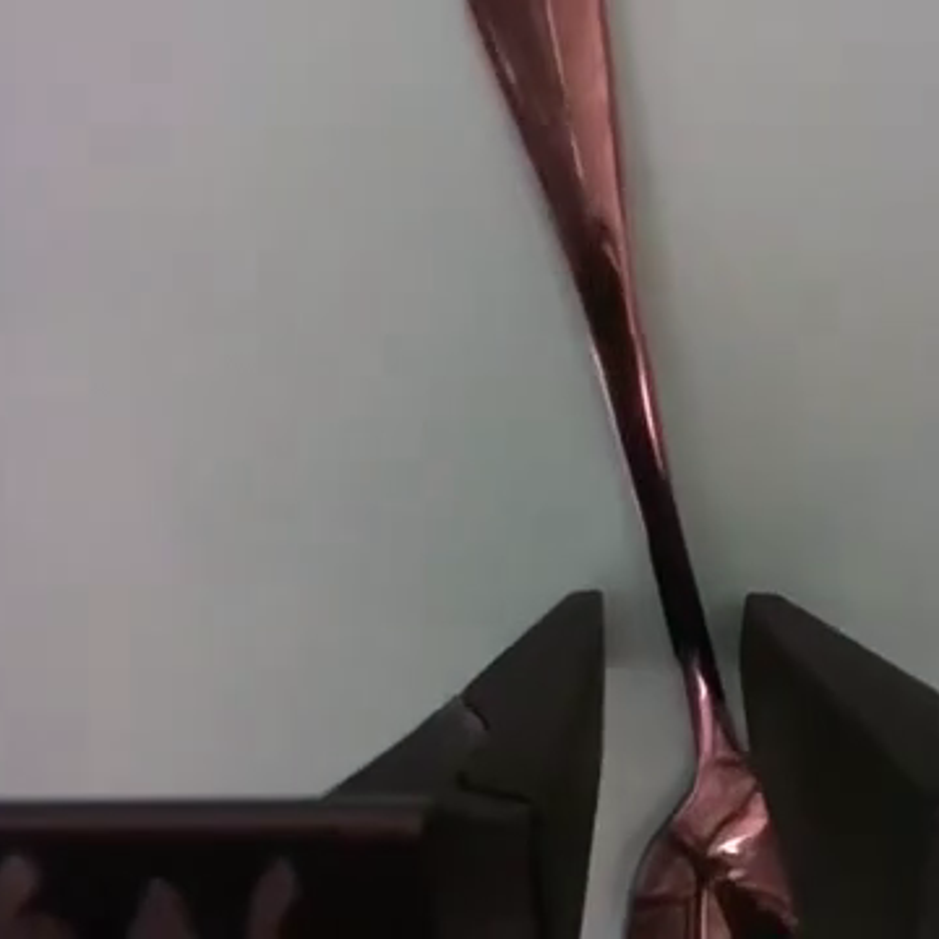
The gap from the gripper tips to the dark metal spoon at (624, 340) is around 4.1 cm.
